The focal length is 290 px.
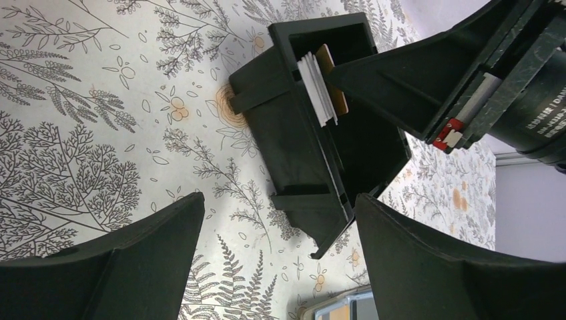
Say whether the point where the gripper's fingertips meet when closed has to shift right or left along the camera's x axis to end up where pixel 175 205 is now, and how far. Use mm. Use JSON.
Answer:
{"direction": "left", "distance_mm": 44}

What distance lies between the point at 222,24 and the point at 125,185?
0.511 feet

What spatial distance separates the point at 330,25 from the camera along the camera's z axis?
0.213 m

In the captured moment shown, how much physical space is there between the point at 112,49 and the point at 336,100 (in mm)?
159

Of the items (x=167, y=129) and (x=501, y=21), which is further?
(x=167, y=129)

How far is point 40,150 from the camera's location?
0.514 feet

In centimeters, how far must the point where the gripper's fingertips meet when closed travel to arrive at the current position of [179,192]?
9.1

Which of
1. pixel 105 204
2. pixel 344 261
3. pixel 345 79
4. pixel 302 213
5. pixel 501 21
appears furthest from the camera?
pixel 344 261

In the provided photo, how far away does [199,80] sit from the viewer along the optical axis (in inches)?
8.87

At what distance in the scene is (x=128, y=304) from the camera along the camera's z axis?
7.8cm

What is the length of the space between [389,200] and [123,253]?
14.33 inches

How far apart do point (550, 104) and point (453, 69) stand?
2.01 inches

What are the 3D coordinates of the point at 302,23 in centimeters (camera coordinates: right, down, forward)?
(1.2, -9.5, 19.3)

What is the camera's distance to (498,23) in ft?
0.506

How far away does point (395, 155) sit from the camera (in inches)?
10.88

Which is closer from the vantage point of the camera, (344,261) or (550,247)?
(344,261)

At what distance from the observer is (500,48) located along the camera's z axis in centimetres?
15.0

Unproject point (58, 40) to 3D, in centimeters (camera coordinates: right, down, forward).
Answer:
(-13.4, -7.3, 16.8)

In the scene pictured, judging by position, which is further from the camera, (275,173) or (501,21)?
(275,173)

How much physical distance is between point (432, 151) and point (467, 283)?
1.631 ft

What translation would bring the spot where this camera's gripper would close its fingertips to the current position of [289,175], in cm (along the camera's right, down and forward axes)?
(0.6, -0.9, 8.4)

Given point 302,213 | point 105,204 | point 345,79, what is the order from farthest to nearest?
point 302,213 → point 345,79 → point 105,204

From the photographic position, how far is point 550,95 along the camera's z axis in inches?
5.89

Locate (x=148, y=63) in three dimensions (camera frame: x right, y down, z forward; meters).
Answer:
(-0.096, -0.071, 0.201)

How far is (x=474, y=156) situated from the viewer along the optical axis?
2.135 ft

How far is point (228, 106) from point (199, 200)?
11.8 cm

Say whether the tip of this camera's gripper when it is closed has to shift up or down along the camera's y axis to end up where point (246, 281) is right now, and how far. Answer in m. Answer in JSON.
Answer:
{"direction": "down", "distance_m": 0.076}
